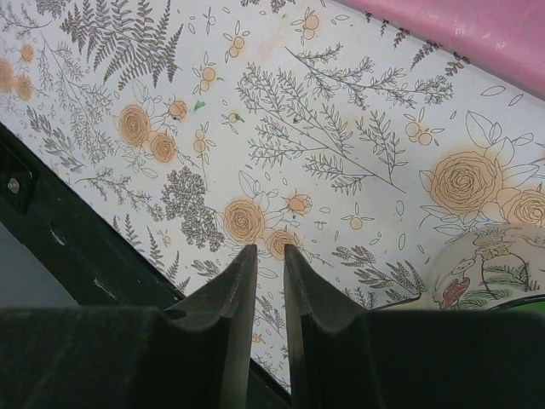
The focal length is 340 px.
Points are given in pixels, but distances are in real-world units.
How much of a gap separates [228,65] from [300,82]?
65mm

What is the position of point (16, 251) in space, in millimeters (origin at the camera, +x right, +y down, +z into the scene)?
(-352, 60, 454)

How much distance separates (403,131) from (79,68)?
0.325 m

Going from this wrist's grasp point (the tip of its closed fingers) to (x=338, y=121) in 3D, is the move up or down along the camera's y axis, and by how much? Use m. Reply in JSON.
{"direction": "up", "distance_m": 0.083}

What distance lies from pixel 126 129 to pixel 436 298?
0.307m

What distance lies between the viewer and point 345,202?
0.254 m

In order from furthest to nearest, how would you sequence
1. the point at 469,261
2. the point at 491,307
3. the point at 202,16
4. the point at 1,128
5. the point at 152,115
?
the point at 1,128 > the point at 152,115 > the point at 202,16 > the point at 469,261 > the point at 491,307

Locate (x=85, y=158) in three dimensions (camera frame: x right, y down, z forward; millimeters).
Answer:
(-205, -54, 363)

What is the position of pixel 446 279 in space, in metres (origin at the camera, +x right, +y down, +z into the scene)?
(0.095, 0.039, 0.181)

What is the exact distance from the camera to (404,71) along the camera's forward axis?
0.221m

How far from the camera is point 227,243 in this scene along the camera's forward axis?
1.001 feet

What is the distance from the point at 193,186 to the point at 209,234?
47mm

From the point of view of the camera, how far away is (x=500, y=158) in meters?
0.207

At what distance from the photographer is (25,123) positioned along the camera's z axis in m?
0.395

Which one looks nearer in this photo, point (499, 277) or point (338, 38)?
point (499, 277)

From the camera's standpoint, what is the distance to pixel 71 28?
1.109ft

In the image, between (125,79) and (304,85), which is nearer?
(304,85)

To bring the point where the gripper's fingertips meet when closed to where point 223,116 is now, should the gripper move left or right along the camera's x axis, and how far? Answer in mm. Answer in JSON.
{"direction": "left", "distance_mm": 40}

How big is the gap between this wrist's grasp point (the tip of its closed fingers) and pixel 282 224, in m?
0.130

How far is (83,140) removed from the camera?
35.9 centimetres

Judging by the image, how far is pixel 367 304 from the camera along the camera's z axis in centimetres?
26.1

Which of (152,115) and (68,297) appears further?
(68,297)

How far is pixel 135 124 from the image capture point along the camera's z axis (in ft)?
1.065

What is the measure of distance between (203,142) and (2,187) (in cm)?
32.2

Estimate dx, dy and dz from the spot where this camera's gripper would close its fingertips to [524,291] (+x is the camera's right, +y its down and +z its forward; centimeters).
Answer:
(9.6, 1.2, -2.5)

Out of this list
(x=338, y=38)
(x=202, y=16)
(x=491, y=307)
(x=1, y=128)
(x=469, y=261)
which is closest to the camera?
(x=491, y=307)

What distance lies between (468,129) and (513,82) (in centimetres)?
3.4
